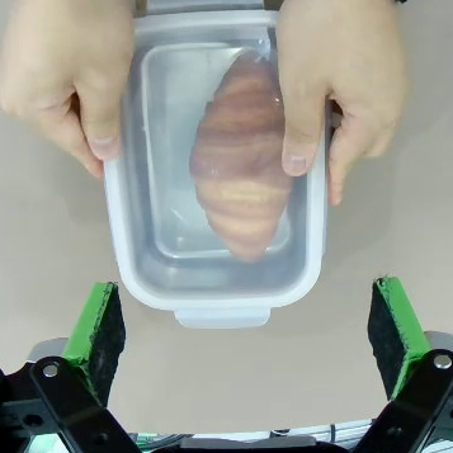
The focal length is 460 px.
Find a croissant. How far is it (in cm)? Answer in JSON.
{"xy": [242, 156], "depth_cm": 28.2}
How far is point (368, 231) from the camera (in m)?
0.350
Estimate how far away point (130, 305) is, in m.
0.372
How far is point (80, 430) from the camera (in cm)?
7.8
